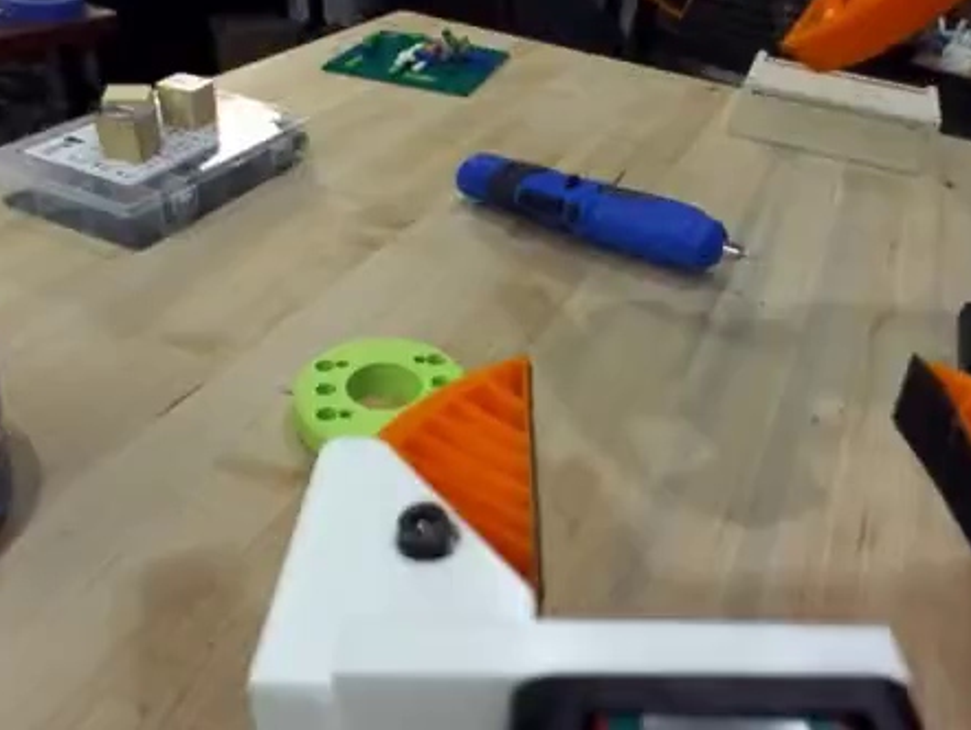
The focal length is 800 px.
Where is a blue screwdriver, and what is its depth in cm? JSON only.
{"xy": [594, 209], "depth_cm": 56.4}
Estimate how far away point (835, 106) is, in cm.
78.3
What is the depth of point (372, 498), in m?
0.12
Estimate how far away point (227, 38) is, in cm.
214.3
